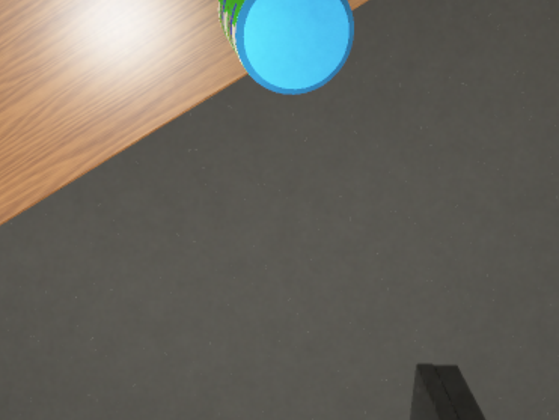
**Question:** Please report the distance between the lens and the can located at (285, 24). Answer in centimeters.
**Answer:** about 33 centimetres

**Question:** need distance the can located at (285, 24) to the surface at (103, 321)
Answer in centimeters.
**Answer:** about 109 centimetres

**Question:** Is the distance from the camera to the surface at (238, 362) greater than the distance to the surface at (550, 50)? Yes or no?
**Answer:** yes

